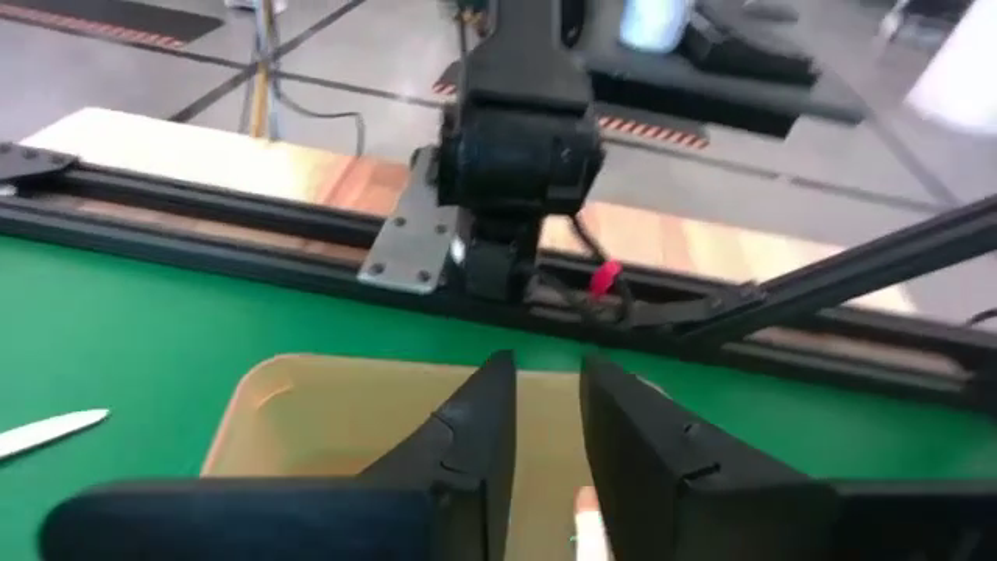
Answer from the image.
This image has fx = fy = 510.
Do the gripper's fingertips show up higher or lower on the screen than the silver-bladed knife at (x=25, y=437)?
higher
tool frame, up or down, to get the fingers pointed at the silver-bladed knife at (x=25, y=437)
down
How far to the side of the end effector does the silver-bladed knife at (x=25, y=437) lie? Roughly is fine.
left: 23cm
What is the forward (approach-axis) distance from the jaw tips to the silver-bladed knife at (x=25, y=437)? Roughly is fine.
10cm
